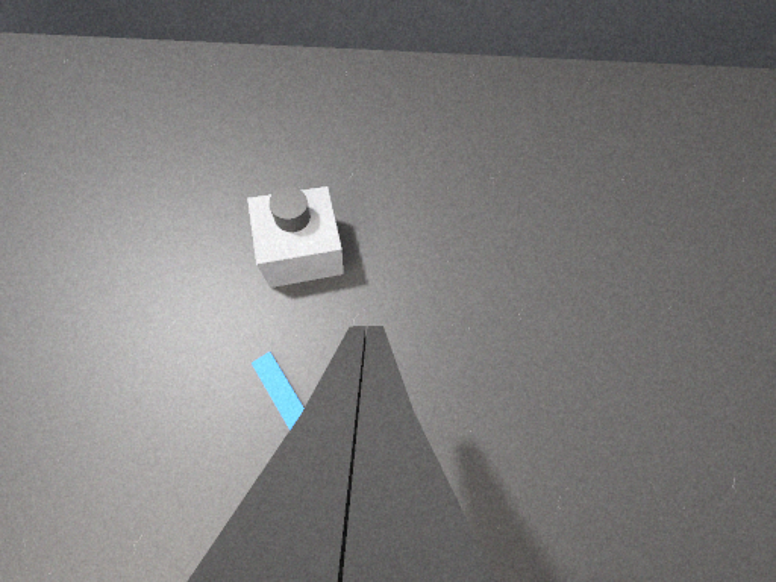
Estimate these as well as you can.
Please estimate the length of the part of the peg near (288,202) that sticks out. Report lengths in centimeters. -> 2.0 centimetres
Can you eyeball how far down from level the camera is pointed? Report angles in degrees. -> 68°
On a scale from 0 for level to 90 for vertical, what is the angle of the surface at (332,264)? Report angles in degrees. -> 90°
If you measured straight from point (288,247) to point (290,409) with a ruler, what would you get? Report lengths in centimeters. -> 13.2 centimetres
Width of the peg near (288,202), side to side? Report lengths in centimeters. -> 3.0 centimetres
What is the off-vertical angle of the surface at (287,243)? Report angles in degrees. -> 90°
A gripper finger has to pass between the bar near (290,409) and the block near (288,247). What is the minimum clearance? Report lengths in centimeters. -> 6.0 centimetres
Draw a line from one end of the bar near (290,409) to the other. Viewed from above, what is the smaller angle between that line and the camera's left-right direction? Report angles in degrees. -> 55°
